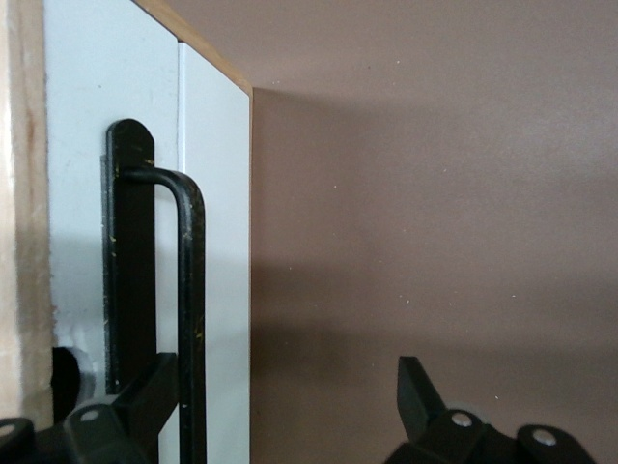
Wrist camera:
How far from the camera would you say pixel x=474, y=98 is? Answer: 0.275 m
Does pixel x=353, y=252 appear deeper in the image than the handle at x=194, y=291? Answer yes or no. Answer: yes
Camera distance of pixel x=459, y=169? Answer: 0.280 m
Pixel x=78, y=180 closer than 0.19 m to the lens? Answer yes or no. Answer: yes
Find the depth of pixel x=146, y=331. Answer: 0.183 m
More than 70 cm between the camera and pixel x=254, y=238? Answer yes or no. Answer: no
